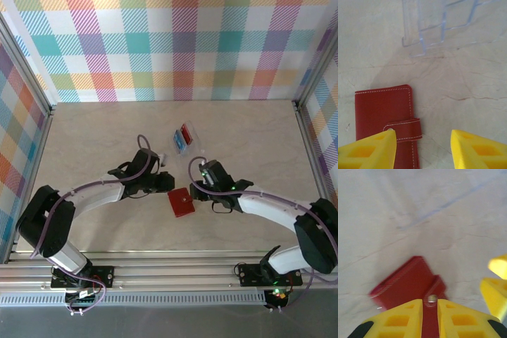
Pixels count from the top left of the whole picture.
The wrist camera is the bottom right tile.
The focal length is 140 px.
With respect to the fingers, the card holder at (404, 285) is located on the left.
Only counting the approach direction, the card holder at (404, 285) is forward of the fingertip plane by 0.06 m.
